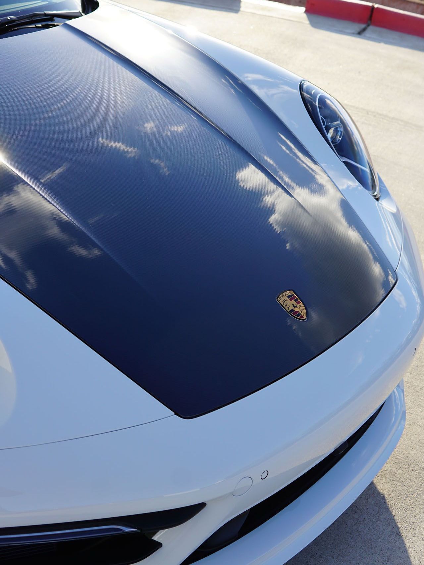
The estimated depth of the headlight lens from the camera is 6.9 feet.
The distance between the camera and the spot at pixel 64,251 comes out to 5.4 feet.
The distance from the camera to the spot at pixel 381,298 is 5.9 feet.
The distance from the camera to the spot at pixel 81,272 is 5.3 feet.
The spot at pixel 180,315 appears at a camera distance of 5.3 feet.
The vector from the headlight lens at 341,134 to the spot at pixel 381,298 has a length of 1.7 feet.
